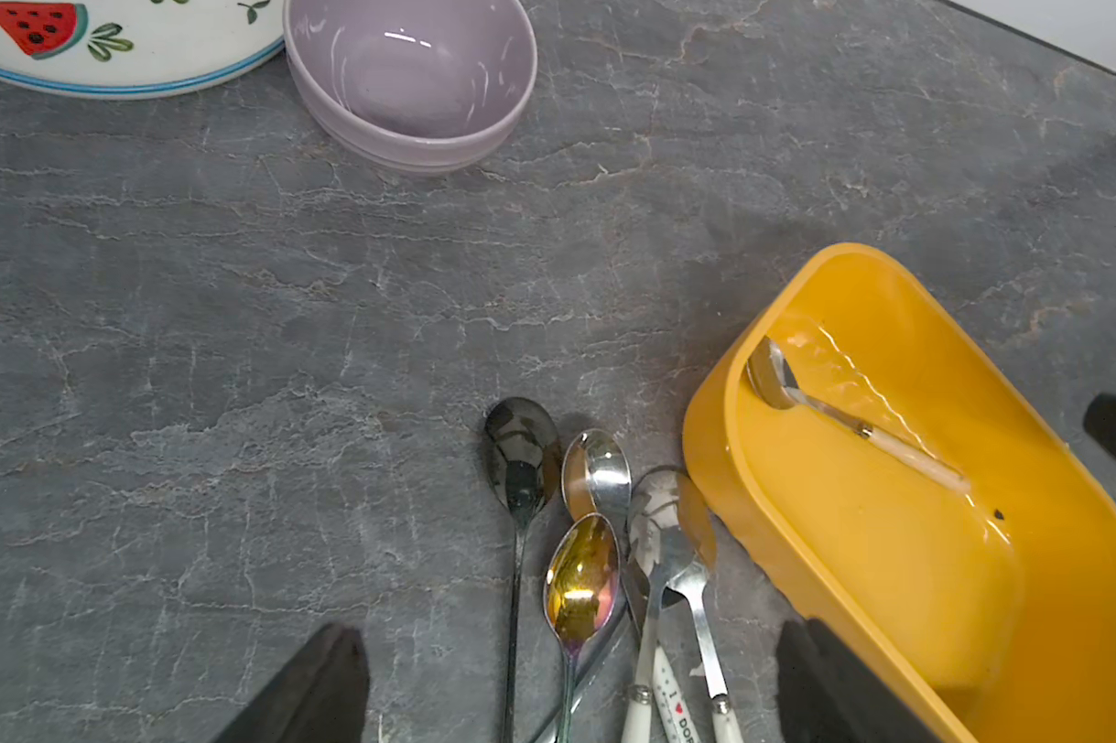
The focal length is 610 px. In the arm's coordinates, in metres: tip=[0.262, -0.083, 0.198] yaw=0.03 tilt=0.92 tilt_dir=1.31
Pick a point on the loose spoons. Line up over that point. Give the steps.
Loose spoons: pixel (590, 582)
Going straight down, the gripper lands at: (413, 602)
Gap right in the image ≈ 0.075 m
Gap up in the image ≈ 0.007 m
Image right, in the arm's axes = (cos(yaw), sin(yaw)) = (cos(0.03), sin(0.03)) = (1.000, 0.030)
Image up, in the arm's axes = (-sin(yaw), cos(yaw)) = (-0.030, 1.000)
Move = gap right × image right + gap up × image up = 0.075 × (1.000, 0.030) + 0.007 × (-0.030, 1.000) = (0.075, 0.009) m
New position = tip + move = (0.262, -0.083) + (0.075, 0.009) = (0.337, -0.074) m
Distance to move = √(0.075² + 0.009²) = 0.076 m
Lined up before moving (within 0.02 m)? 0.076 ≥ 0.02, so no
